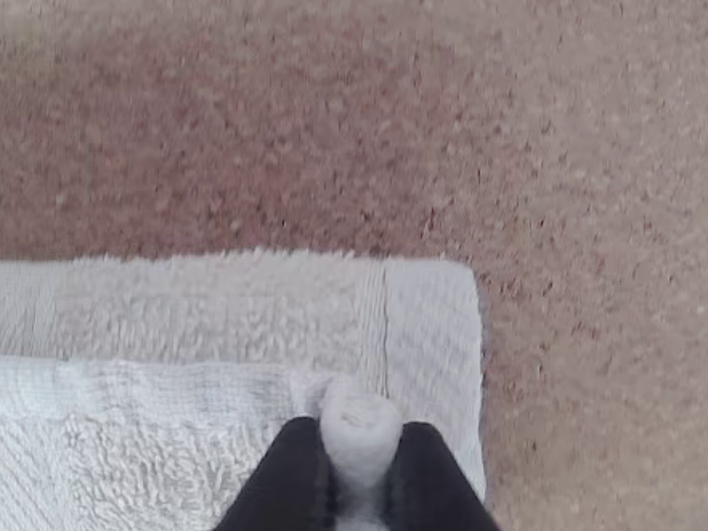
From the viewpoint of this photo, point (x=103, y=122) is 6 inches away.
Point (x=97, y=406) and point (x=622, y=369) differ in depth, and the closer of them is point (x=97, y=406).
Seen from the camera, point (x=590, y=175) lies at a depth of 6 inches.
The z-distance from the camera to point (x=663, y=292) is 6 inches.
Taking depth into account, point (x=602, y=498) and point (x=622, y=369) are 1 inch apart.
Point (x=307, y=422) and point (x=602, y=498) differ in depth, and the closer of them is point (x=307, y=422).
